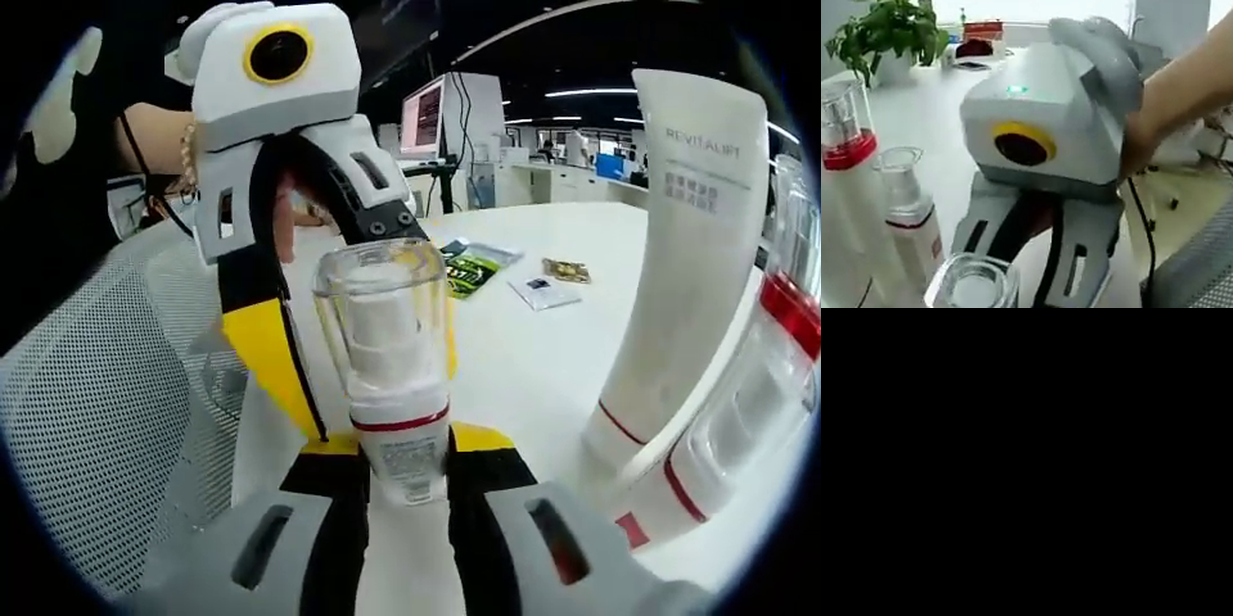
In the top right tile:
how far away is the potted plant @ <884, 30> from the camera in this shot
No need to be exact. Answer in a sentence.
The distance between the lens and the potted plant @ <884, 30> is 71 cm.
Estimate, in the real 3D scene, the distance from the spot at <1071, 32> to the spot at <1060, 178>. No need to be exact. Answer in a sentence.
The estimated distance from the spot at <1060, 178> to the spot at <1071, 32> is 7 cm.
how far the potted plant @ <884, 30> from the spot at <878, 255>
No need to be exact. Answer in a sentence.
Between the potted plant @ <884, 30> and the spot at <878, 255>, the distance is 75 cm.
